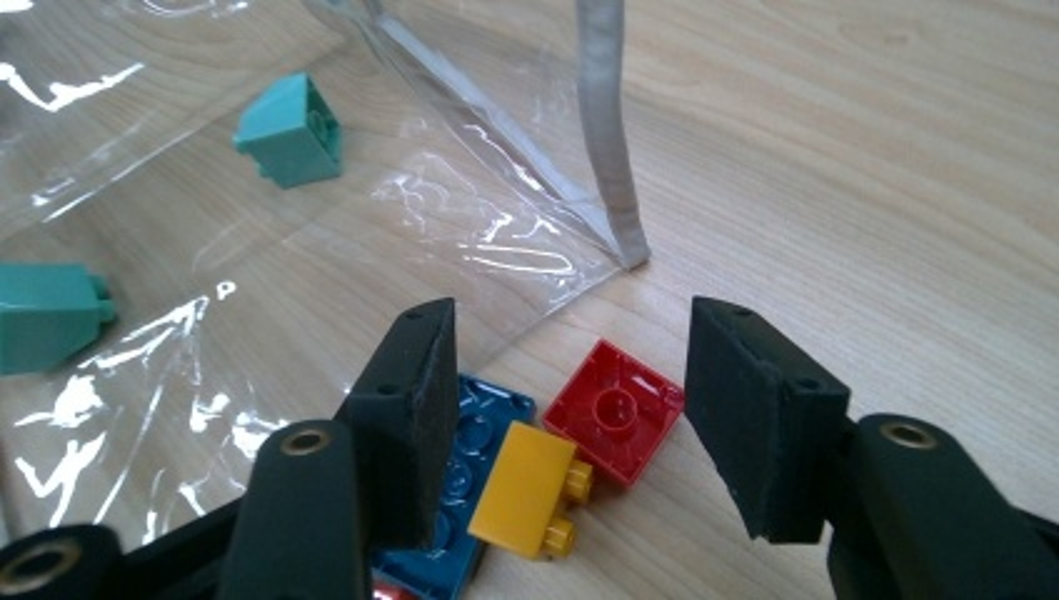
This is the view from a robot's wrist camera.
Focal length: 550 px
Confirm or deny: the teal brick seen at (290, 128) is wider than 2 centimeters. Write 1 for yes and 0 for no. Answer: 1
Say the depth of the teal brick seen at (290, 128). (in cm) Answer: approximately 21.6 centimeters
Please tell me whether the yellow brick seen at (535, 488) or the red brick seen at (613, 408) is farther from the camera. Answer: the red brick
